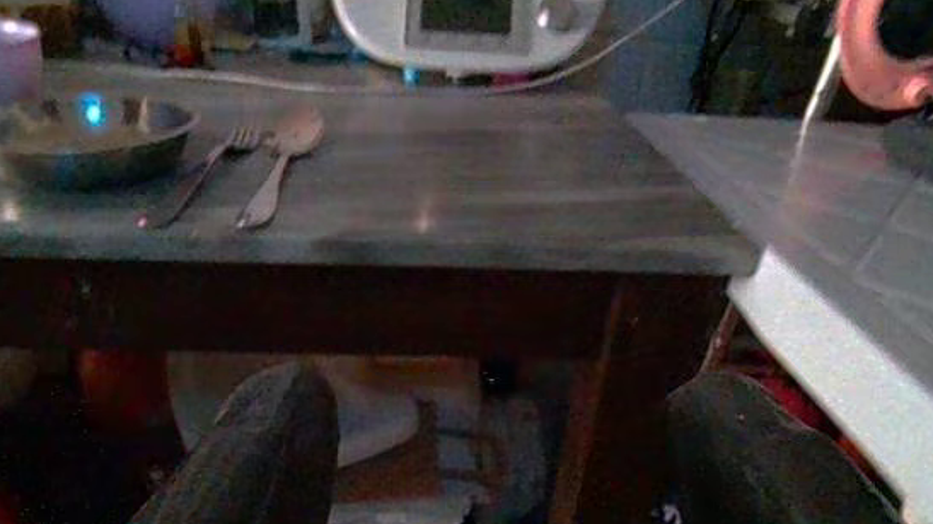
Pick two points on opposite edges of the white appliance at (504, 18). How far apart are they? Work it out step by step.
True size ≈ 26.4 cm
Opposite edges: (338, 18), (597, 18)
Size in the image = 597 - 338 = 259 px
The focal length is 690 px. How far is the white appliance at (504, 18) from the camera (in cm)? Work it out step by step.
Depth = focal length × true size / size in the image = 690 × 26.4 / 259 = 70.3 cm
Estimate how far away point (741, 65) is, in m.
0.838
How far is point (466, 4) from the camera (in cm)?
69.4
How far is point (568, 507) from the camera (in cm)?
53.7
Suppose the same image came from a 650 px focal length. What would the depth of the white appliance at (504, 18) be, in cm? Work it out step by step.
Depth = focal length × true size / size in the image = 650 × 26.4 / 259 = 66.3 cm
